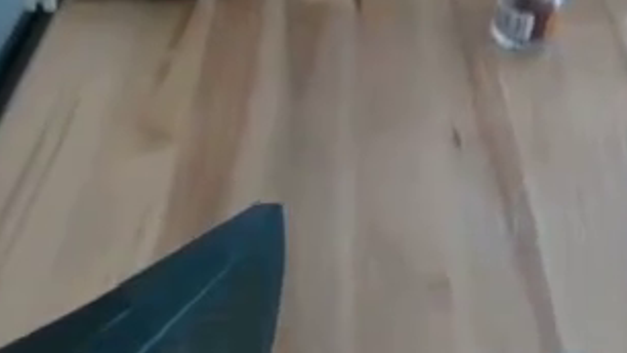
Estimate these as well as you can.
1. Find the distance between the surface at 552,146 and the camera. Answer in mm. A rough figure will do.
Maybe 347 mm.
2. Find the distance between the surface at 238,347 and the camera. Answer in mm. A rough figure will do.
Maybe 89 mm.
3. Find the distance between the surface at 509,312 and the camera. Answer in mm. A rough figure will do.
Maybe 288 mm.
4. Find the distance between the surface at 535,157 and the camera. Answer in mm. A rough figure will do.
Maybe 344 mm.
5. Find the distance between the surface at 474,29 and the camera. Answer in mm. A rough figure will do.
Maybe 413 mm.
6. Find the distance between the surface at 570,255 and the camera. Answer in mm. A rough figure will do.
Maybe 304 mm.
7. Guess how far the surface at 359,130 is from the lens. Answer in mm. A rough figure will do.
The surface at 359,130 sits about 361 mm away.
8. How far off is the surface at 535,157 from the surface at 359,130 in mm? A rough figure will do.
Somewhere around 96 mm.
